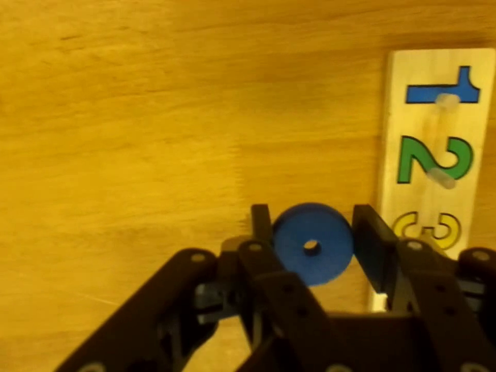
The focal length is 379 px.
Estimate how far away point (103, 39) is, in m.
0.211
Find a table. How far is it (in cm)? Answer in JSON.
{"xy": [71, 154], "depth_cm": 23.3}
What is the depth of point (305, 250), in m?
0.162
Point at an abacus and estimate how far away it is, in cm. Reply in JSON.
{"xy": [412, 118], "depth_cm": 20.9}
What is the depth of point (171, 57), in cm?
21.3
